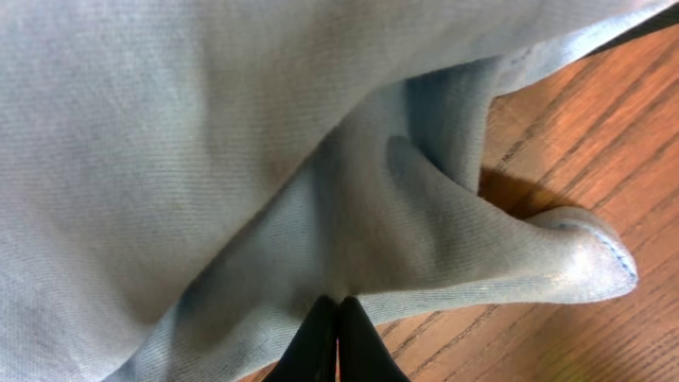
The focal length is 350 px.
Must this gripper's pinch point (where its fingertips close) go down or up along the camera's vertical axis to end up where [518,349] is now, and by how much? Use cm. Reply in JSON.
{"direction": "down", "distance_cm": 1.7}

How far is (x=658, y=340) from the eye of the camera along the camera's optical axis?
0.111 meters

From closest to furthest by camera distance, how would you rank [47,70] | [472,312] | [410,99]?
[47,70], [410,99], [472,312]

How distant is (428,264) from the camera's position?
0.084 metres

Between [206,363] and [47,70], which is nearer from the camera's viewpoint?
[47,70]

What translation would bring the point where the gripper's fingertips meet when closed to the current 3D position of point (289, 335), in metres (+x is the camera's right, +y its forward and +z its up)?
(-0.013, 0.004, -0.007)

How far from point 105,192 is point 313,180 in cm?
4.4

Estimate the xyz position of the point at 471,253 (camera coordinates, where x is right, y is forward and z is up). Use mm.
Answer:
(32, 81, -15)

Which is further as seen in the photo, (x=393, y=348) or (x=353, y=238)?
(x=393, y=348)

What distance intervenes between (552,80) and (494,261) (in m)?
0.045

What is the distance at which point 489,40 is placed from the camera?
0.218 feet

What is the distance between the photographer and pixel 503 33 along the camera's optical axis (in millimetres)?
66

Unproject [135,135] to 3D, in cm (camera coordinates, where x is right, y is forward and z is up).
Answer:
(-3.6, 6.2, 1.0)

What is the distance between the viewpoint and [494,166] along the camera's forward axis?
0.089m

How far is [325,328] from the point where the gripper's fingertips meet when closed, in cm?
2.3

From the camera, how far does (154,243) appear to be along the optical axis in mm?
70

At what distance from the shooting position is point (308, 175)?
85mm

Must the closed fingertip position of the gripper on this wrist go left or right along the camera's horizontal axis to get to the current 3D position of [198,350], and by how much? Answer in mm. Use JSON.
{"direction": "left", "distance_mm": 37}

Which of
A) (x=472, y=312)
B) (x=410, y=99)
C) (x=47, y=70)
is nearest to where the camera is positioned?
(x=47, y=70)

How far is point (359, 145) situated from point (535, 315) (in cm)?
7.9

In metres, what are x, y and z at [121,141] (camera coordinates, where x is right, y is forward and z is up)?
(-0.039, 0.062, 0.009)

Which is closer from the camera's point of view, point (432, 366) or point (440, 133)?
point (440, 133)

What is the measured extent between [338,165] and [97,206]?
0.051 metres

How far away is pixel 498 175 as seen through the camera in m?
0.090

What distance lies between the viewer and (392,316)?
0.330ft
